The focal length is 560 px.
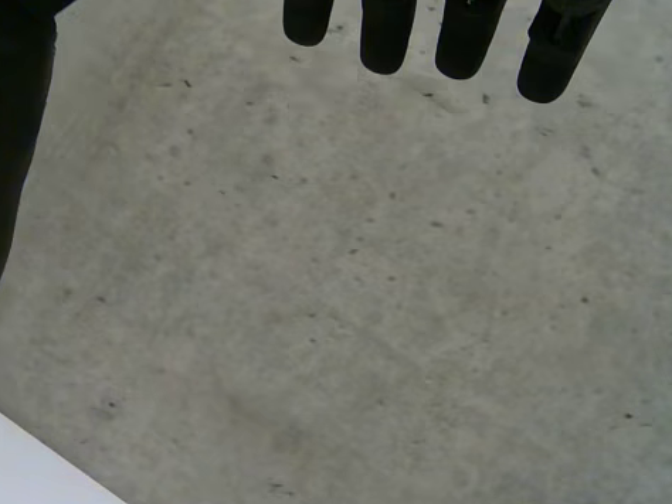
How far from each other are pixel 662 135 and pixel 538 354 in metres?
0.281

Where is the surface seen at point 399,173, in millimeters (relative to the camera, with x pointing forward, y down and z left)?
(636, -88, -69)

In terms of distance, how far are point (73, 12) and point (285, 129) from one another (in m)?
0.285

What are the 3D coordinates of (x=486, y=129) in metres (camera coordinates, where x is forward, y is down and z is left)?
(0.645, -0.137, -0.167)

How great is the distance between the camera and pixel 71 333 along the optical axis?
59.9cm

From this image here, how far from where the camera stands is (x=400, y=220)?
24.85 inches

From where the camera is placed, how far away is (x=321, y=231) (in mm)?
625

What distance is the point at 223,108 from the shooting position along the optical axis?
0.630 m

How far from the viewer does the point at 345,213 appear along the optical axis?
2.061ft

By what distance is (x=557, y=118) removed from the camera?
649 mm

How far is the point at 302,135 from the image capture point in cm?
63.3

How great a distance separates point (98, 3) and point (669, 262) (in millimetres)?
707

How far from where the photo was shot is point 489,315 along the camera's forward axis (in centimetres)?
62.8

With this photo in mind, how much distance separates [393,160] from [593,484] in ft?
1.358

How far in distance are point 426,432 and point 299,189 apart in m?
0.301

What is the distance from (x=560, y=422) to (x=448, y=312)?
0.169 meters

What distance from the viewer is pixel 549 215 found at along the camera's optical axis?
640 mm

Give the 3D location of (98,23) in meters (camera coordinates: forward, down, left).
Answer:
(0.628, -0.266, 0.275)
